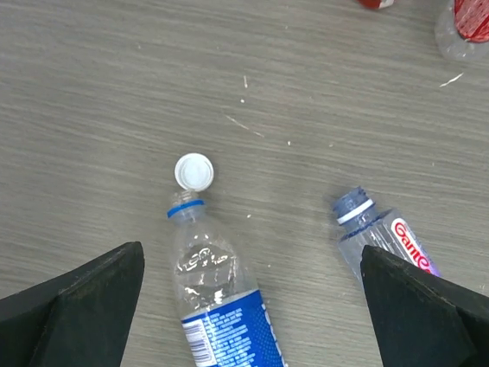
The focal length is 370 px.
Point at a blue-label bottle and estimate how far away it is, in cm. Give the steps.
Location: (232, 338)
Opposite edges: (181, 324), (261, 295)
Size in pixels = √((261 − 181)² + (324 − 295)²) = 85 px
Real size ≈ 6.2 cm
Depth = focal length × real size / size in pixels = 370 × 6.2 / 85 = 27.0 cm
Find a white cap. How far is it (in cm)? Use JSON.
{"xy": [194, 170], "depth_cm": 31.6}
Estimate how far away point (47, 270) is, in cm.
31.5
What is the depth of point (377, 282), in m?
0.130
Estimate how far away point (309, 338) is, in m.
0.314
